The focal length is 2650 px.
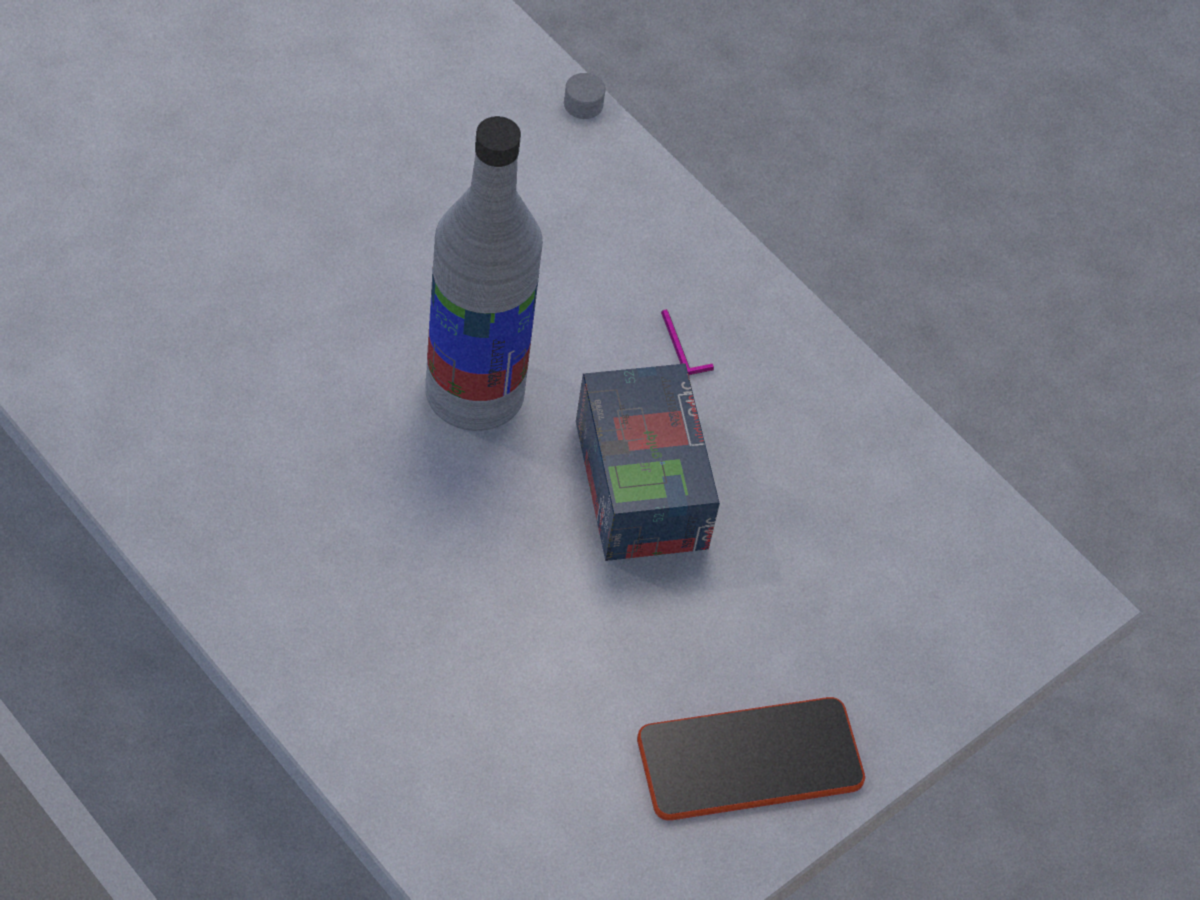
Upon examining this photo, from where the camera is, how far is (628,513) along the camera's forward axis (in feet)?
6.202

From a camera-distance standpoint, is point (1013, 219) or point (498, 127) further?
point (1013, 219)

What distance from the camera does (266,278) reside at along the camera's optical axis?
80.91 inches

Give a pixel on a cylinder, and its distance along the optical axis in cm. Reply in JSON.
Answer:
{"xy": [584, 95], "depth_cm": 216.0}

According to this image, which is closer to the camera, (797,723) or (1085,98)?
(797,723)

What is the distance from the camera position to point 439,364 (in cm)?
194.5

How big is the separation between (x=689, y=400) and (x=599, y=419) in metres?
0.070

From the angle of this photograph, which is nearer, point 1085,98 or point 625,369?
point 625,369

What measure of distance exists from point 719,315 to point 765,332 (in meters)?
0.039

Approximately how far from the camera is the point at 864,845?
2691 millimetres

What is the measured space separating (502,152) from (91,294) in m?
0.432

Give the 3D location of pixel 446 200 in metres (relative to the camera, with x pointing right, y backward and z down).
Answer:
(-0.123, -2.114, -0.199)

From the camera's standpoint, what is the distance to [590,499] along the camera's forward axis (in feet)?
6.465

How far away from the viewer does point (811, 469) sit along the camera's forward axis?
2003 mm

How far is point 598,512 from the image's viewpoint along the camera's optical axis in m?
1.949

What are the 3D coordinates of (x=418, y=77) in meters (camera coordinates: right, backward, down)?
(-0.150, -2.182, -0.307)

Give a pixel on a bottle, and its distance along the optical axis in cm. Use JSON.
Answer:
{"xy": [484, 290], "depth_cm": 184.8}

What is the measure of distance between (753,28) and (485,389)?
1.453 m

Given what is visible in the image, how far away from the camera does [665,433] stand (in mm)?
1930
